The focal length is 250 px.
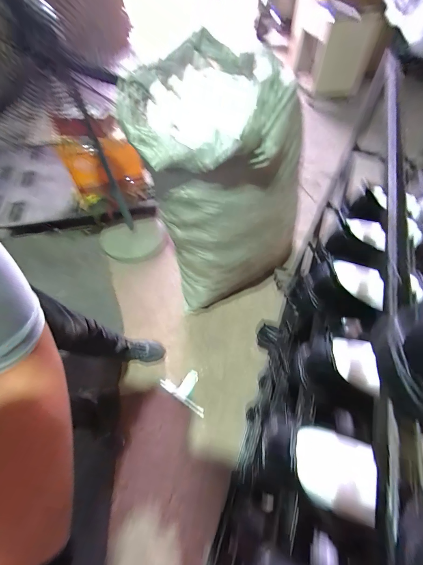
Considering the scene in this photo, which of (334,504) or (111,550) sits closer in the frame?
(334,504)

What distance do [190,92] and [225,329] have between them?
120.6 centimetres

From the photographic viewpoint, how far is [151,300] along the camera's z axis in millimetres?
1484

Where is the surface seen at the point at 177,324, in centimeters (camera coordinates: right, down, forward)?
(-19.2, 23.9, 141.3)

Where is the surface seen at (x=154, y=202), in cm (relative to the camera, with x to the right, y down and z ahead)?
(-40.8, -57.3, 177.9)

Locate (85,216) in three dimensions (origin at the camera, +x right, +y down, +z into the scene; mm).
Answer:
(-908, -477, 1787)

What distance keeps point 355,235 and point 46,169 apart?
77.52 inches

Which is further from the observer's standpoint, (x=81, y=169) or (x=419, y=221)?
(x=81, y=169)

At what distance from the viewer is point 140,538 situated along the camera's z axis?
93.9 centimetres

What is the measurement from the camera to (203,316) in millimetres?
1441

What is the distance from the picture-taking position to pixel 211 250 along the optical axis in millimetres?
1111

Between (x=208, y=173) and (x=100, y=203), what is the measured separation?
122.1 centimetres

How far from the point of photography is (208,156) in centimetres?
80.6

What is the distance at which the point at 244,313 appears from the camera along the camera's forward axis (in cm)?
144.5

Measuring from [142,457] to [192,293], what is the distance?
78.1cm

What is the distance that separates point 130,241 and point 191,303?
72.9cm

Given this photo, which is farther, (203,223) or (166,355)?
(166,355)

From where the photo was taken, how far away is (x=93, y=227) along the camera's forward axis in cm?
179.8

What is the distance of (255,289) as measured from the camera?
157.2cm

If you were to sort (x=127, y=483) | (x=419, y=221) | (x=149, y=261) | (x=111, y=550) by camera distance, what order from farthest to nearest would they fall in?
(x=149, y=261) > (x=127, y=483) > (x=111, y=550) > (x=419, y=221)

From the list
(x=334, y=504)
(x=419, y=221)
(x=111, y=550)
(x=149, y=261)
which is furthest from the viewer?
(x=149, y=261)

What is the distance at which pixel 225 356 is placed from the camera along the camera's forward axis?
131.4 cm

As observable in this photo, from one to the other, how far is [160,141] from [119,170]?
34.80 inches
